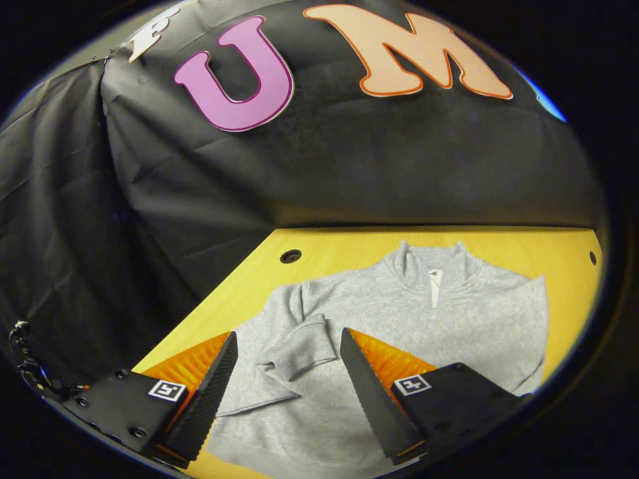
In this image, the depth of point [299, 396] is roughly 19.9 centimeters.
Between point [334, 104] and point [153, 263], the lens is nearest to point [334, 104].
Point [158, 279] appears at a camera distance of 67.6 centimeters.
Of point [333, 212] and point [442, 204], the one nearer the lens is point [442, 204].
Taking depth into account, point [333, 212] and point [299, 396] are 42.9 centimeters apart.
